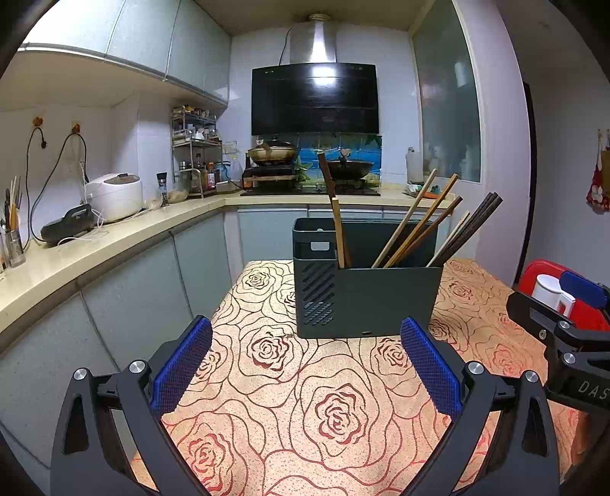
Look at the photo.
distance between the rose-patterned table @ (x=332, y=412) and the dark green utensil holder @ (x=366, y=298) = 15.5 centimetres
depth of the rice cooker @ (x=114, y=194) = 71.4 centimetres
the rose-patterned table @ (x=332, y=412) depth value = 21.0 centimetres
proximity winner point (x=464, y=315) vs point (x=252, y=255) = Point (x=464, y=315)
